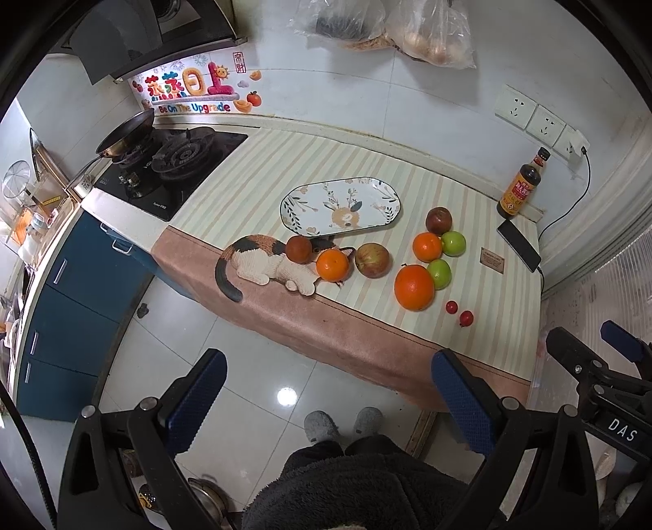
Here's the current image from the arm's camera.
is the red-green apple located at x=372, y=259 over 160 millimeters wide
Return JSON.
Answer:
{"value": false}
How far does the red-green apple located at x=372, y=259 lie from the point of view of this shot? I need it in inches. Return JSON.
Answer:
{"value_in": 17.9}
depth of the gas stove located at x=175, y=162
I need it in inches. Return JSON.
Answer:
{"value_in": 25.8}
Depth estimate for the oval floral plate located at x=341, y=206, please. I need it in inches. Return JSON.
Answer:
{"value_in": 22.5}
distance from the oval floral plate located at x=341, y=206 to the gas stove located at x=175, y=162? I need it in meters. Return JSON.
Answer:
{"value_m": 0.585}
